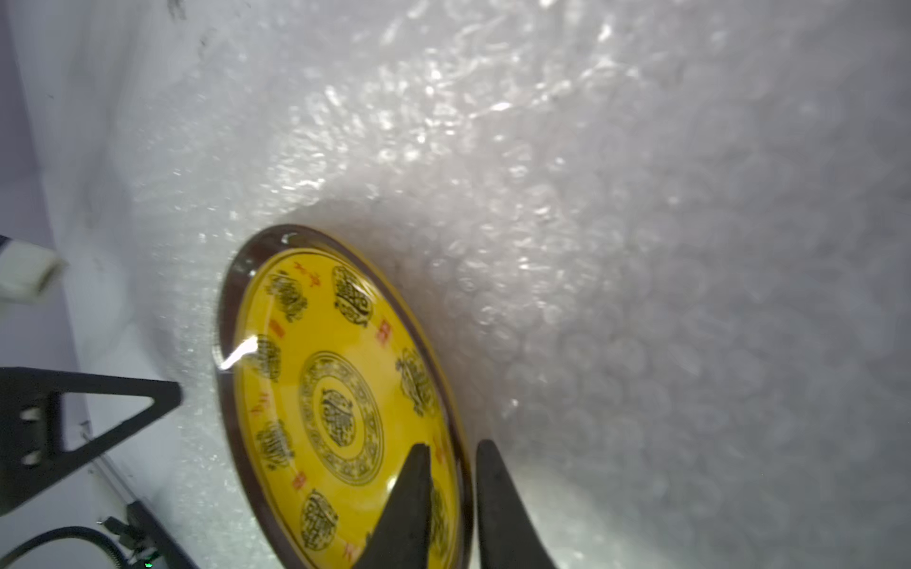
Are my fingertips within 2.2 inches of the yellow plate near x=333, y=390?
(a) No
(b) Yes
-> (a) No
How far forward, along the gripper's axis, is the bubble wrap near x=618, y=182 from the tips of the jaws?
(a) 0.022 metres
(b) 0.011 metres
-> (a) 0.022 metres
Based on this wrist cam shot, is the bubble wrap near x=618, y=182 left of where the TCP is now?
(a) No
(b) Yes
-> (a) No
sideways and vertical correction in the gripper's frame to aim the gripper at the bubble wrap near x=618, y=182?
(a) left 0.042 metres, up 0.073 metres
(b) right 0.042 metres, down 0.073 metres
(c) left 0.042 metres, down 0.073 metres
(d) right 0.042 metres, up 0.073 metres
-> (d) right 0.042 metres, up 0.073 metres
